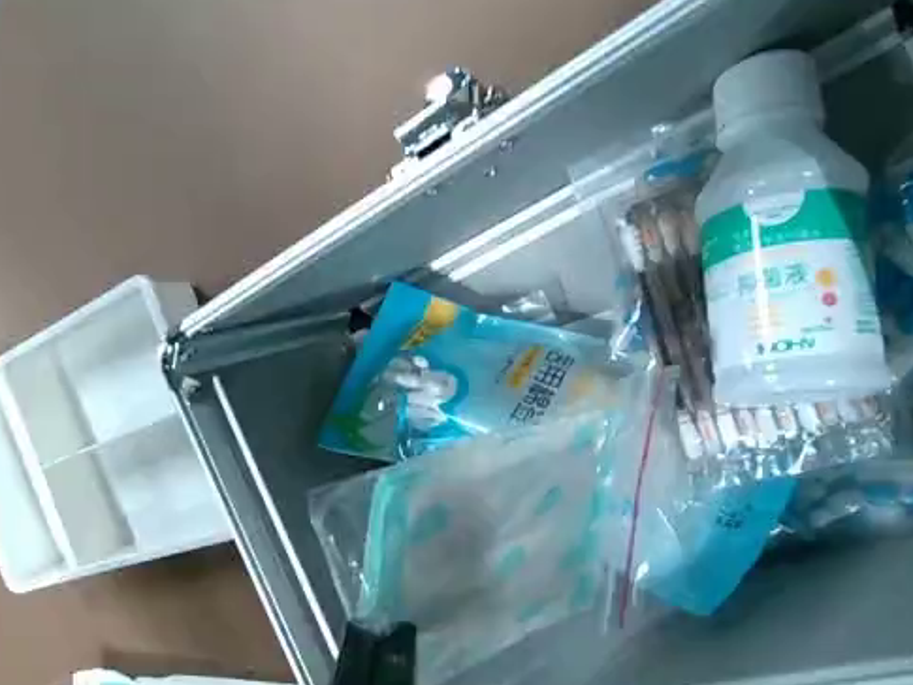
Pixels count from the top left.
Which way should the disinfectant slide to reach the farther side edge of the photo, left or right? -> left
Suppose the image is rotated 180 degrees. Which of the disinfectant or the small packet at column 443, row 375 would end up nearer the top edge? -> the small packet
From the viewpoint of someone facing the lens, which side is the small packet at column 443, row 375 on when compared to the disinfectant, left or right? -> right
After turning the picture upside down, would the disinfectant end up nearer the top edge than the small packet at column 443, row 375? -> no
